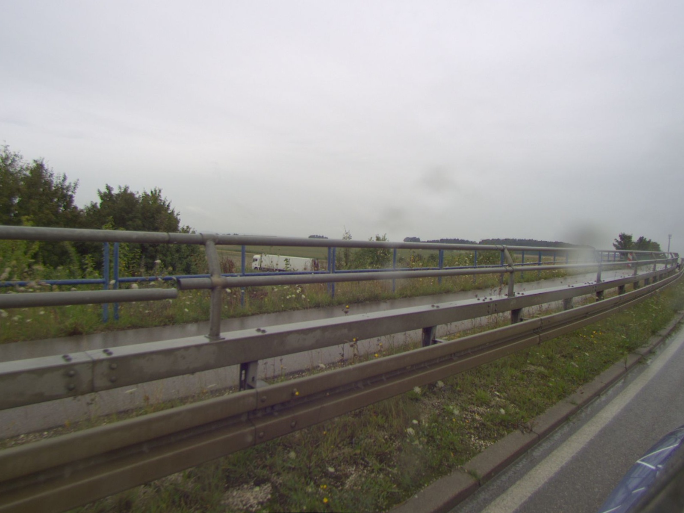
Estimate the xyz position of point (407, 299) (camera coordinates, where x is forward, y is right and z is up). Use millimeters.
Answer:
(9722, 1467, -931)

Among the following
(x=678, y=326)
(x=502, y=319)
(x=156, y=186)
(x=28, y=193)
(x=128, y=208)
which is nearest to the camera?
(x=502, y=319)

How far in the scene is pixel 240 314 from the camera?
259 inches

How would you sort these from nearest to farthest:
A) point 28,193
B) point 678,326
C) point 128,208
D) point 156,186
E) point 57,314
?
point 57,314 → point 678,326 → point 28,193 → point 128,208 → point 156,186

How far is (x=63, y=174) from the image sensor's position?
840 inches

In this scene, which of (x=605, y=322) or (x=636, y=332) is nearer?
(x=636, y=332)

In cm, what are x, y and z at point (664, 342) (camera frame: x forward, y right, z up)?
(752, 535, -138)

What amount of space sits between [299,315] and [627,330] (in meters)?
5.48

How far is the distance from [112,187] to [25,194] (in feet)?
15.8

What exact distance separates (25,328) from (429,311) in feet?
19.6

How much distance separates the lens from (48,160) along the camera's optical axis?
22.6 meters

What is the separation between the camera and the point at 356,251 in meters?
20.6

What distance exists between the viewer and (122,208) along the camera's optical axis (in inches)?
882

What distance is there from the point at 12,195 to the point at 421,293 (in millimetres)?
21418

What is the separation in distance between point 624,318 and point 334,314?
5.42 metres

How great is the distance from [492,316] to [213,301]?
4465 millimetres

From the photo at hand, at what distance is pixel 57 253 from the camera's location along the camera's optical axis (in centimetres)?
2027

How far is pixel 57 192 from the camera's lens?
20.5 metres

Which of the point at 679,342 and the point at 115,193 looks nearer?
the point at 679,342

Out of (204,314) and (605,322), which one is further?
(605,322)

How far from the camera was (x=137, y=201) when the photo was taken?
22971 mm

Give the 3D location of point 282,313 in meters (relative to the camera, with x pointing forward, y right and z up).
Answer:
(7.16, -1.01, -0.94)

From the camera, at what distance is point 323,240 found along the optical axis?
8.11 meters
